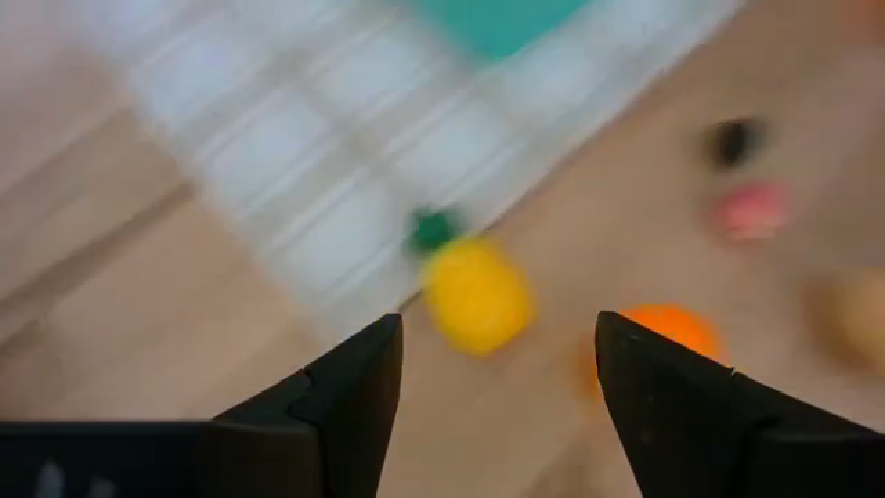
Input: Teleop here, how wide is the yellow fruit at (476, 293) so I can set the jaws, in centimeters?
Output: 4.5 cm
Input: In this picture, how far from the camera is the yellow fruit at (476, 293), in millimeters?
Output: 198 mm
